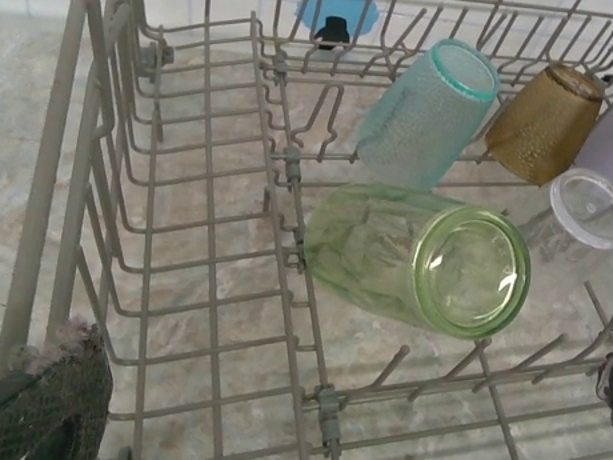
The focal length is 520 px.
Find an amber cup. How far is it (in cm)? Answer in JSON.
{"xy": [536, 138], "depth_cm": 40.4}
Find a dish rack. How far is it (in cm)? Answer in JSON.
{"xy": [213, 128], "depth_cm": 45.6}
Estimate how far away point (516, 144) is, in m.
0.41
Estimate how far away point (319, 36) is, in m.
0.58
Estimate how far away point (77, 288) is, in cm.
34.1
